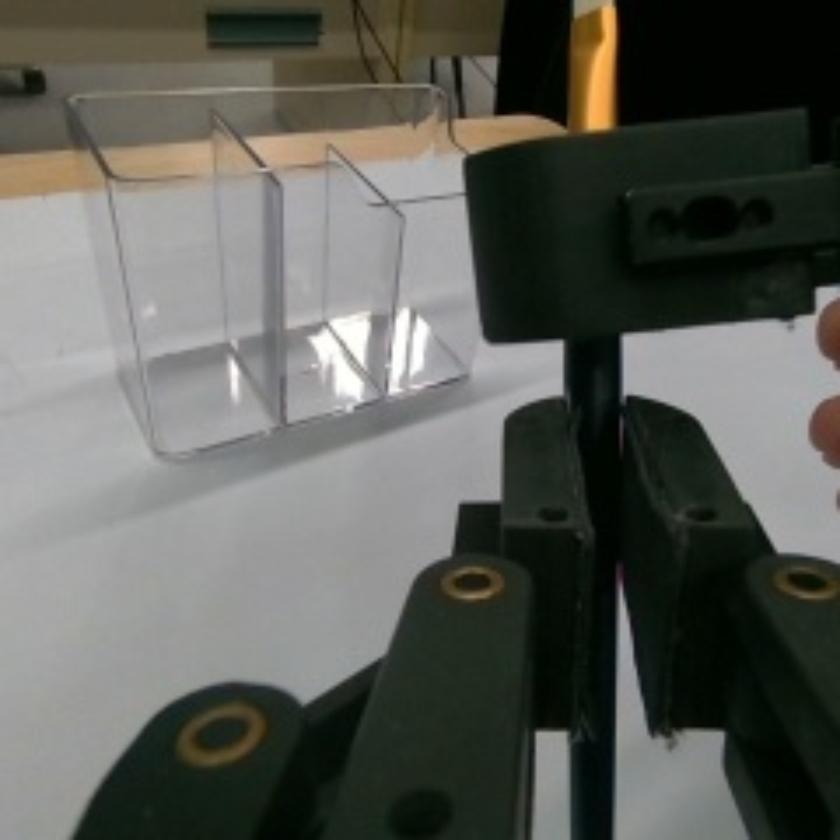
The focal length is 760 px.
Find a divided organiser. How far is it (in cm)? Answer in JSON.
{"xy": [278, 211], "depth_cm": 21.6}
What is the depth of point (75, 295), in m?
0.315
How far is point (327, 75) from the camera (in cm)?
164.9
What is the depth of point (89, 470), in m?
0.248
